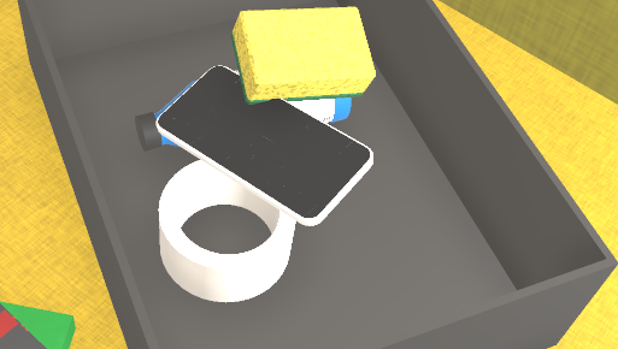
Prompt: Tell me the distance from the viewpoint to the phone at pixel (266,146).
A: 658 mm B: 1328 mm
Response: A

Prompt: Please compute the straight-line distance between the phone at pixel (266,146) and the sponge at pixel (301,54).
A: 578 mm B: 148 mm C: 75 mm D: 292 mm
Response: C

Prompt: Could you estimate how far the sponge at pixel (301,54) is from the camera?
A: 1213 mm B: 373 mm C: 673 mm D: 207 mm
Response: C

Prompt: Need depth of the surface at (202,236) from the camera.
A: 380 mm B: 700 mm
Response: B

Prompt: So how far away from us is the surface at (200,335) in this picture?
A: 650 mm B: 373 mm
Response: A

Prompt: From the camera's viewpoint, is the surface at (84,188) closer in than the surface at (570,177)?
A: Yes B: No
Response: A

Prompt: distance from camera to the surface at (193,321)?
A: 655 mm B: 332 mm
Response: A

